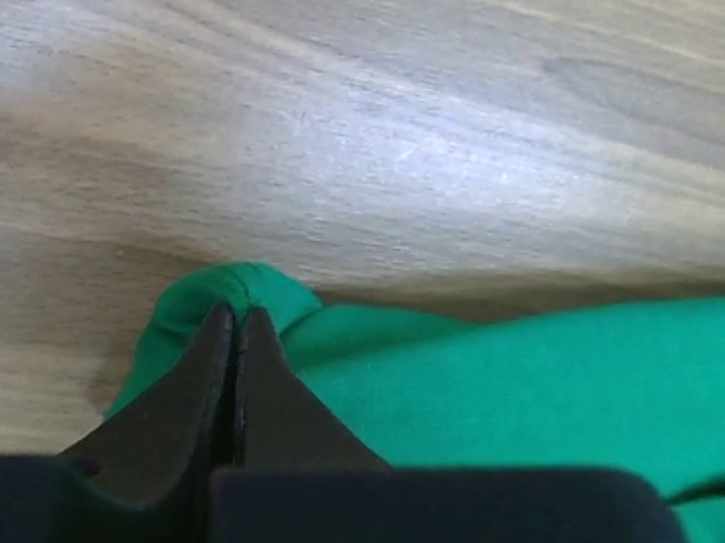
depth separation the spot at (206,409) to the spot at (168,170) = 8.7 centimeters
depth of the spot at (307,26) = 18.6 centimeters
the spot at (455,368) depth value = 20.4 centimeters
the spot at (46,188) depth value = 17.1 centimeters
